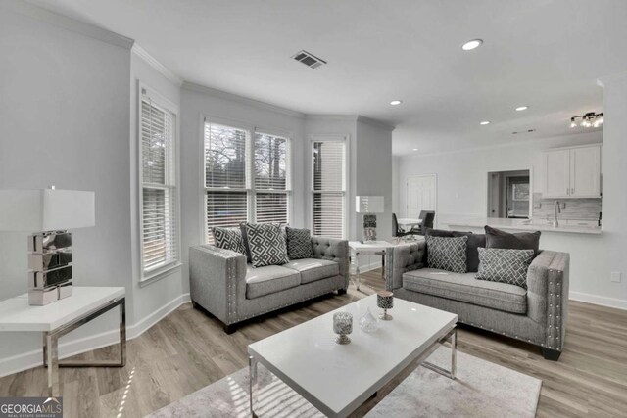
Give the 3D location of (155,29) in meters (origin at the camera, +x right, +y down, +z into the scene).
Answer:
(-1.31, -1.49, 2.35)

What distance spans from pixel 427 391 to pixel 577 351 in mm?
1519

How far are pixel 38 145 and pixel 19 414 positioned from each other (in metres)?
1.77

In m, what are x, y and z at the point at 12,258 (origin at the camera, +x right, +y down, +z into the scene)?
(-2.18, 0.36, 2.06)

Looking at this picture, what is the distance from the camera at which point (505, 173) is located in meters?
7.71

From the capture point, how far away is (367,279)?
4.46m

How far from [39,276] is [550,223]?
6.04 meters

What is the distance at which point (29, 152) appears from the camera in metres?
2.11

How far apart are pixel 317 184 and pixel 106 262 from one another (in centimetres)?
308

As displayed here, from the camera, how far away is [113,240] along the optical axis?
2488 millimetres

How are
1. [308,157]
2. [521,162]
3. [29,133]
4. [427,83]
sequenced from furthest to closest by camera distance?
[521,162] → [308,157] → [427,83] → [29,133]

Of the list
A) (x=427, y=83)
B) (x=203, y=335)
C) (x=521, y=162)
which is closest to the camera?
(x=203, y=335)

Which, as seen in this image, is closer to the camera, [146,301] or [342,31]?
[342,31]

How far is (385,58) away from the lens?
279 cm

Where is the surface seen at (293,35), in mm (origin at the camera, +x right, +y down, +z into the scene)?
(-170, -1467, 2400)

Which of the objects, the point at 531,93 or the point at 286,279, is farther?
the point at 531,93

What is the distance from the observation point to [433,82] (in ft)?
11.0

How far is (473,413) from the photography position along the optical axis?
65.5 inches

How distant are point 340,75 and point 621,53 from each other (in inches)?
105

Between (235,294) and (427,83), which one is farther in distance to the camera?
(427,83)

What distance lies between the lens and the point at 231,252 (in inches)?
114

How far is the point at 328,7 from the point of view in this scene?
2043mm

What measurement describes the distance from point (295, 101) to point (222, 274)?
8.55ft
